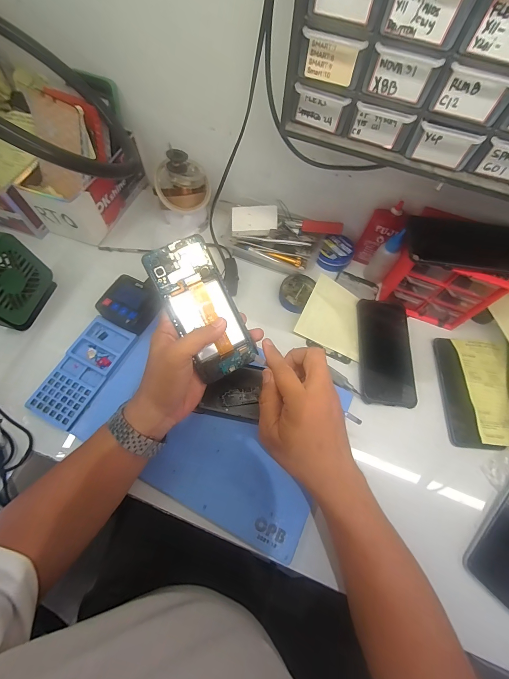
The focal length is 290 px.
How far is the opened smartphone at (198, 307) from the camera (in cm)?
33.4
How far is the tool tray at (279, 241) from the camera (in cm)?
49.9
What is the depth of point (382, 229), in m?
0.456
